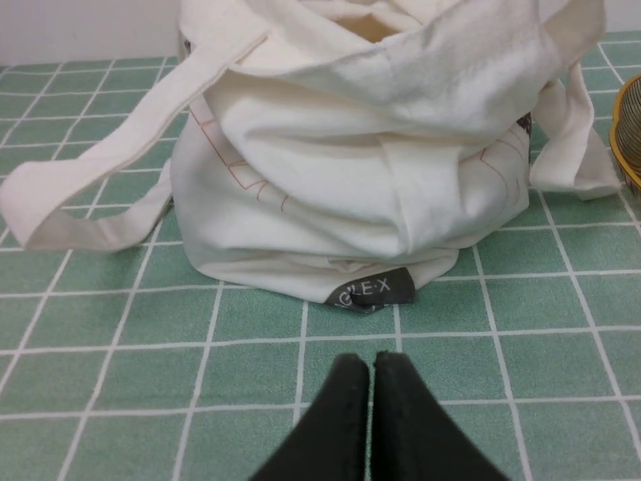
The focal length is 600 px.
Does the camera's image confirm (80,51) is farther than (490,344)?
Yes

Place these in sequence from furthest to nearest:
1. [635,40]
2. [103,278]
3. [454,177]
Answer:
[635,40] > [103,278] > [454,177]

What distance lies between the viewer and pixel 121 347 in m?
0.301

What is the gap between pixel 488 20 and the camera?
22.2cm

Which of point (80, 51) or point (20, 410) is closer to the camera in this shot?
point (20, 410)

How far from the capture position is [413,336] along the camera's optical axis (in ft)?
0.955

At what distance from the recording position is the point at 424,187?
24.2 centimetres

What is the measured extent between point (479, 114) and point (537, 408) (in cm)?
12.8

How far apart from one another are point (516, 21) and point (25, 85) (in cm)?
44.0

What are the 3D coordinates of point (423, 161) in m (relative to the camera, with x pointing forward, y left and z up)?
(0.237, -0.041, 0.031)

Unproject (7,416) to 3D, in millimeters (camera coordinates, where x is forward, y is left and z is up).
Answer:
(276, 138, -78)

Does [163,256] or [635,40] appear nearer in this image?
[163,256]

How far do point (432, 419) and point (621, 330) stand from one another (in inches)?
9.65

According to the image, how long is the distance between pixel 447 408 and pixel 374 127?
124mm

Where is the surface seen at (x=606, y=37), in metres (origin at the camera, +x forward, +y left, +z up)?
(0.526, -0.254, 0.180)

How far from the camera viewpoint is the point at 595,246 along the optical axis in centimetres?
32.8

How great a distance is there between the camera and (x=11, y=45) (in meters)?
0.548

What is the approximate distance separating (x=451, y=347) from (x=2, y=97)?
428mm

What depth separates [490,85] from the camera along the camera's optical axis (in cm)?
22.9

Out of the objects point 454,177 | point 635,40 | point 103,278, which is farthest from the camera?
point 635,40

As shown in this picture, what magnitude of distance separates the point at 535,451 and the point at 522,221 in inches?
5.87

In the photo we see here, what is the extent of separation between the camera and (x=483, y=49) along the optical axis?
22.5 centimetres

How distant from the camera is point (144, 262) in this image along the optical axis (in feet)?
1.135
